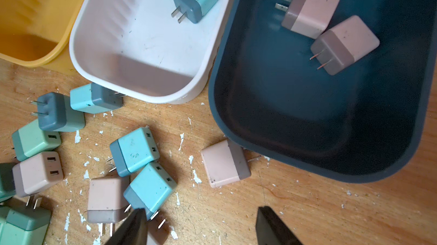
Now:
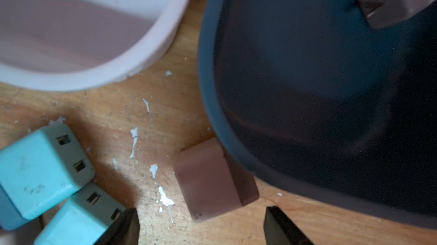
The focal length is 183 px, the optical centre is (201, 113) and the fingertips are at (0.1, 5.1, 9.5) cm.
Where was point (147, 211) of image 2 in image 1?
[185, 185]
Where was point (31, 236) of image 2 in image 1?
[127, 185]
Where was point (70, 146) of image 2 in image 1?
[151, 139]
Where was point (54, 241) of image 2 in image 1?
[138, 184]
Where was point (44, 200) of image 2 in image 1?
[138, 162]
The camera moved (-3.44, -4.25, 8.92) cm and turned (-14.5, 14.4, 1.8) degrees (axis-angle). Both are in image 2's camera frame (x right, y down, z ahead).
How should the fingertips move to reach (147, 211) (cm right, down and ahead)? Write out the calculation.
Same point in image 1: (185, 185)
Lens distortion: small
With the camera's turn undone = (185, 185) rotated by (14.5, -14.4, -1.8) degrees = (141, 139)
Disparity in y = 139 − 211 = -72 px
Pixels from centre = 139 − 113 = 26 px
Depth = (focal length × move down − pixels from centre × move ahead) / disparity = (183 × (-4.25) − 26 × 8.92) / (-72) = (-777.75 − 231.92) / (-72) = -1009.67 / (-72) = 14.0 cm
Right of the camera ≈ -4.1 cm
Down from the camera ≈ 7.0 cm
Offset = (right, down, depth) − fingertips = (-4.1, 7.0, 14.0) − (0.1, 5.1, 9.5) = (-4.2, 1.9, 4.5) cm
Between the fingers? no
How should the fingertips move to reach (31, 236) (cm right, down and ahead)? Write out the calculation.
Same point in image 1: (127, 185)
Lens distortion: small
With the camera's turn undone = (127, 185) rotated by (14.5, -14.4, -1.8) degrees = (76, 145)
Disparity in y = 145 − 236 = -91 px
Pixels from centre = 145 − 113 = 32 px
Depth = (focal length × move down − pixels from centre × move ahead) / disparity = (183 × (-4.25) − 32 × 8.92) / (-91) = (-777.75 − 285.44) / (-91) = -1063.19 / (-91) = 11.7 cm
Right of the camera ≈ -10.9 cm
Down from the camera ≈ 7.4 cm
Offset = (right, down, depth) − fingertips = (-10.9, 7.4, 11.7) − (0.1, 5.1, 9.5) = (-11.0, 2.3, 2.2) cm
Between the fingers? no
